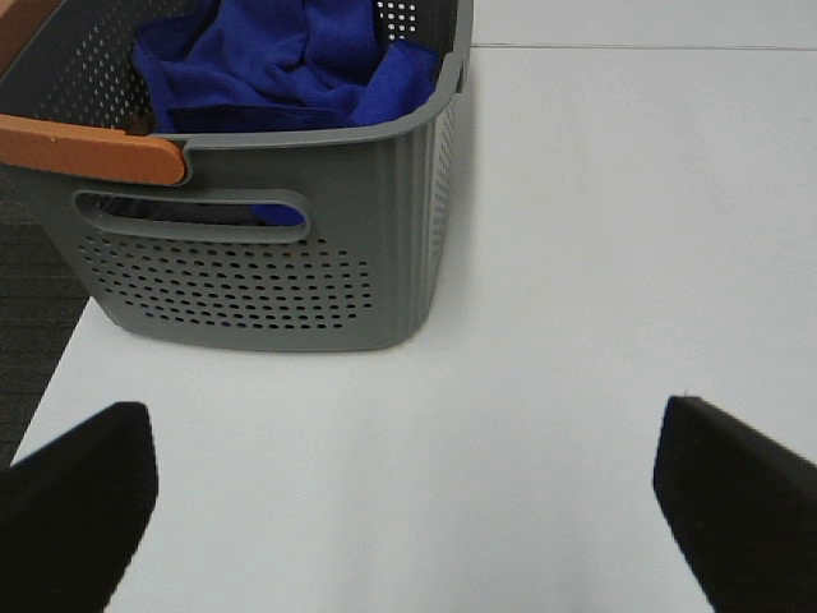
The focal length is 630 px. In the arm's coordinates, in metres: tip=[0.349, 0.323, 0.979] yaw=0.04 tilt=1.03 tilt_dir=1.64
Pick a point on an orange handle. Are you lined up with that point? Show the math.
Orange handle: pixel (89, 150)
Spot straight below the gripper: below the picture
Error right in the picture ≈ -0.142 m
Error up in the picture ≈ 0.170 m
Picture right, in the arm's axes = (cos(yaw), sin(yaw)) = (cos(0.04), sin(0.04)) = (0.999, 0.040)
Picture up, in the arm's axes = (-sin(yaw), cos(yaw)) = (-0.040, 0.999)
Move = error right * picture right + error up * picture up = -0.142 * (0.999, 0.040) + 0.170 * (-0.040, 0.999) = (-0.149, 0.164) m
New position = tip + move = (0.349, 0.323) + (-0.149, 0.164) = (0.200, 0.487) m
Distance to move = sqrt((-0.149)^2 + 0.164^2) = 0.222 m
Lined up (within 0.02 m)? 0.222 >= 0.02, so no
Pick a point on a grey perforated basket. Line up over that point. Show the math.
Grey perforated basket: pixel (276, 273)
Spot straight below the gripper: below the picture
Error right in the picture ≈ -0.076 m
Error up in the picture ≈ 0.172 m
Picture right, in the arm's axes = (cos(yaw), sin(yaw)) = (cos(0.04), sin(0.04)) = (0.999, 0.040)
Picture up, in the arm's axes = (-sin(yaw), cos(yaw)) = (-0.040, 0.999)
Move = error right * picture right + error up * picture up = -0.076 * (0.999, 0.040) + 0.172 * (-0.040, 0.999) = (-0.083, 0.169) m
New position = tip + move = (0.349, 0.323) + (-0.083, 0.169) = (0.266, 0.492) m
Distance to move = sqrt((-0.083)^2 + 0.169^2) = 0.188 m
Already lined up (within 0.02 m)? 0.188 >= 0.02, so no
